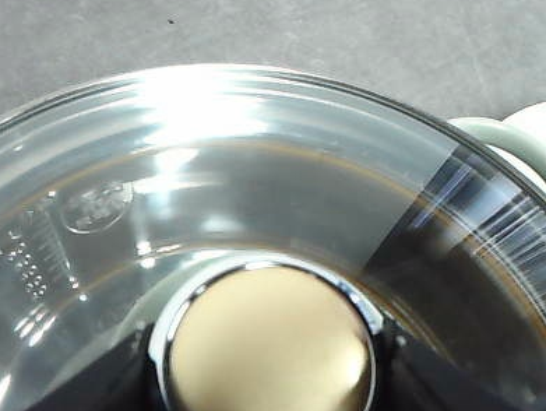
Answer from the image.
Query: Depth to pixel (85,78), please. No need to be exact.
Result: Pixel (85,78) lies at roughly 0.39 m from the camera.
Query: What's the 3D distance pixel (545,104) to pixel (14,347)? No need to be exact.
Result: The straight-line distance between pixel (545,104) and pixel (14,347) is 0.33 m.
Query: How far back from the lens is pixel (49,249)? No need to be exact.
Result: The distance from the camera to pixel (49,249) comes out to 0.22 m.
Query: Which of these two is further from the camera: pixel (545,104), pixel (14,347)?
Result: Of the pair pixel (545,104) and pixel (14,347), the one farther out is pixel (545,104).
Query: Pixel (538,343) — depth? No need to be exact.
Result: Along the camera's viewing axis, pixel (538,343) is 0.21 m out.
